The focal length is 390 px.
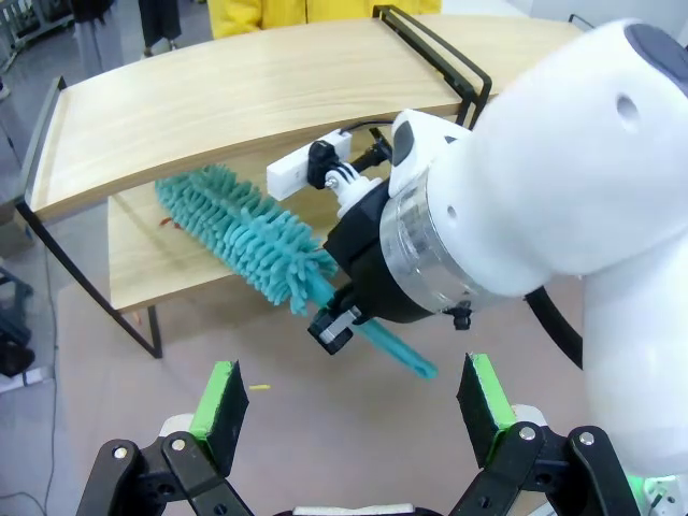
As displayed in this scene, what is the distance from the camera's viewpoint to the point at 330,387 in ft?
1.724

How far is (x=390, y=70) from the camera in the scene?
349 mm

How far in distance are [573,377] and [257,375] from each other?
50.0cm

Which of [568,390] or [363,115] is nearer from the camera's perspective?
[363,115]

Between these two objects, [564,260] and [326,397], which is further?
[326,397]

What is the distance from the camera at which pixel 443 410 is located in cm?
51.7

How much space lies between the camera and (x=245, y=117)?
0.988 ft

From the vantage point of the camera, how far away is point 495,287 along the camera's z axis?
171 mm

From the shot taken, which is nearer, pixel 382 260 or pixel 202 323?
pixel 382 260

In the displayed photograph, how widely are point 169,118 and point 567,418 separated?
0.657 m

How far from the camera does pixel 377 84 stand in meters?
0.335

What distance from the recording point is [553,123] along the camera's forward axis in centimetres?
11.0

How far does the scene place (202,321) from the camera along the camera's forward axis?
563 millimetres

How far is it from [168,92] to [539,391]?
0.630 m

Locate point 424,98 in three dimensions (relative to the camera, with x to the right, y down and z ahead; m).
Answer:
(0.073, -0.150, 0.328)

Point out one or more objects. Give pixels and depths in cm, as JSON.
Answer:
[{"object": "duster", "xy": [242, 238], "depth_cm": 38.6}]

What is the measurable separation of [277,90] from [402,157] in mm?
161

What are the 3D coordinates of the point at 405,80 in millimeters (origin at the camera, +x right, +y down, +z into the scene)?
(59, -175, 342)
